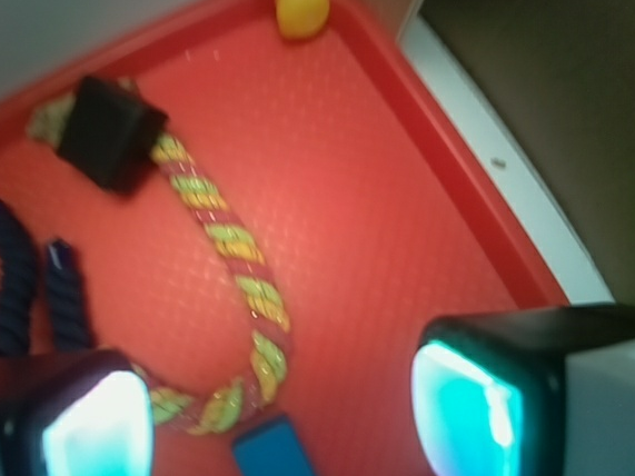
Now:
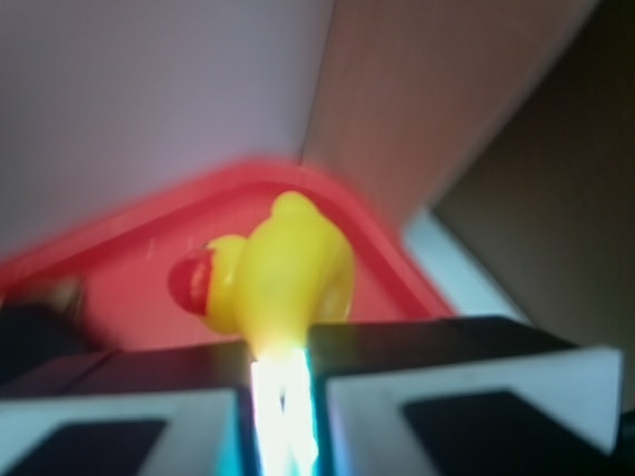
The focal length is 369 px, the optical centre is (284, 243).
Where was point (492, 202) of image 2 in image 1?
[491, 30]
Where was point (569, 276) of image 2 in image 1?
[550, 96]
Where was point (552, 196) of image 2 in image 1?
[537, 18]
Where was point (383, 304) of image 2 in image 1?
[385, 115]
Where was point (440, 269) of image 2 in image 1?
[442, 94]
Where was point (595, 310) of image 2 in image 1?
[569, 128]
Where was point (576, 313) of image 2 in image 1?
[555, 132]
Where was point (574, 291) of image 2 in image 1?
[553, 111]
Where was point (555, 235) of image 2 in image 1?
[539, 56]
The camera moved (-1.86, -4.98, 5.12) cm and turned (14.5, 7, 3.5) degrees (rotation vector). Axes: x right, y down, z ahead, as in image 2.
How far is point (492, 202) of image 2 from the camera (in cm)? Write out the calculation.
Match in image 1: (491, 30)
Lens distortion: too large to triangulate
Estimated depth ≈ 17.5 cm
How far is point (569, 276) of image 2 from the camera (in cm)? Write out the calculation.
Match in image 1: (550, 96)
Lens distortion: too large to triangulate
Estimated depth ≈ 15.9 cm
